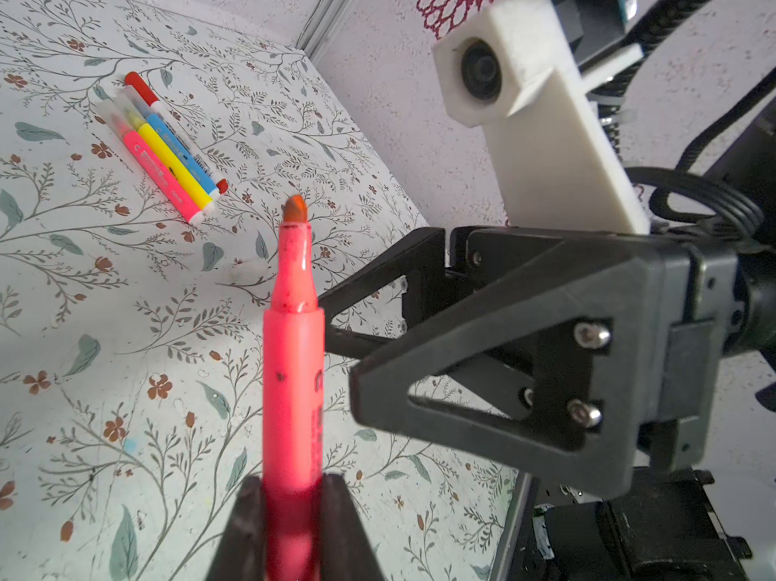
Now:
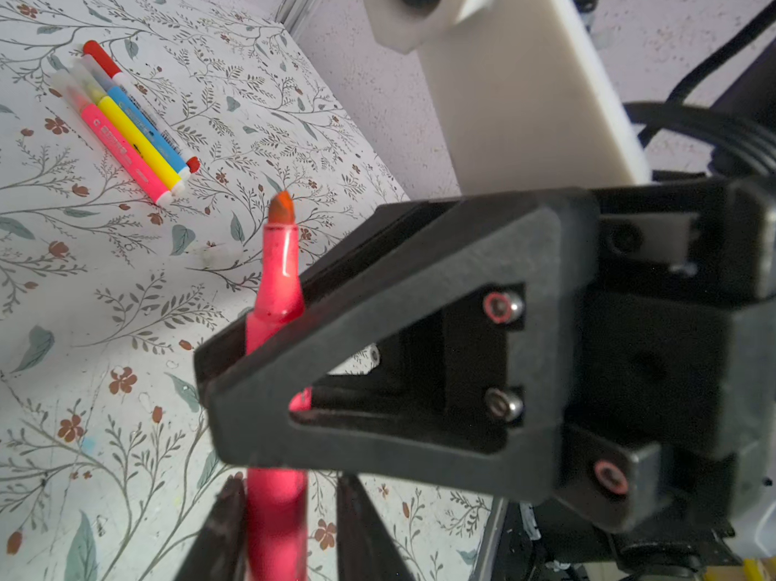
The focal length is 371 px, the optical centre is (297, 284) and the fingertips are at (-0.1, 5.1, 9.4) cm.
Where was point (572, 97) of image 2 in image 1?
[589, 168]
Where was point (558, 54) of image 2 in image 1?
[579, 140]
